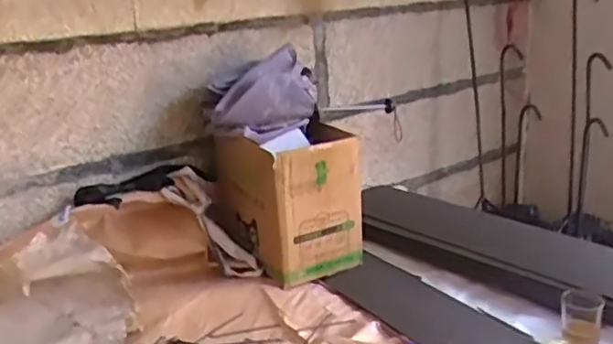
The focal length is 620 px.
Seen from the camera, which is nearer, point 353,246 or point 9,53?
point 9,53

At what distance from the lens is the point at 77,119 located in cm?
108.9

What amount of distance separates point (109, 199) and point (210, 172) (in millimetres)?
217

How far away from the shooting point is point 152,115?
1169 millimetres

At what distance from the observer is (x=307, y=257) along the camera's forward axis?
43.02 inches

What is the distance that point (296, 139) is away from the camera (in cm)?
115.1

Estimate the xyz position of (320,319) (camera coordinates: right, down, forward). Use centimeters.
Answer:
(2.3, 24.0, 101.4)

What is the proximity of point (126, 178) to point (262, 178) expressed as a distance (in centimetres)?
27.8

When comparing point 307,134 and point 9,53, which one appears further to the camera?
point 307,134

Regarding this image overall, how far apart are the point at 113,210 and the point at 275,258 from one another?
0.302m

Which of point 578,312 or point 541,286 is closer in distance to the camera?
point 578,312

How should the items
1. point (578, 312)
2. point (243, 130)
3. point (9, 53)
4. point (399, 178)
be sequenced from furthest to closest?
point (399, 178) > point (243, 130) > point (9, 53) > point (578, 312)

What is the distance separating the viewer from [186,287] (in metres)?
1.046

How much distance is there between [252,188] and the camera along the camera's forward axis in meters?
1.114

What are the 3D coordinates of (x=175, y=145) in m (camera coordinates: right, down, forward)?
(-0.253, -0.052, 1.199)

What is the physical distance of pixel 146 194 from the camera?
1.148 metres

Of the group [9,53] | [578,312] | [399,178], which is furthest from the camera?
[399,178]

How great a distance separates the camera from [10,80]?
3.286 feet

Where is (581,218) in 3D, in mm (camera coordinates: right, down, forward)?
(790, 133, 1791)

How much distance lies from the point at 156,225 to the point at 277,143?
0.882ft

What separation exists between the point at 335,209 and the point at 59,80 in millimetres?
517

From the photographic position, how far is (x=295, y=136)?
1154 mm

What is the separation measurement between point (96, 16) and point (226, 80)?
0.325 meters
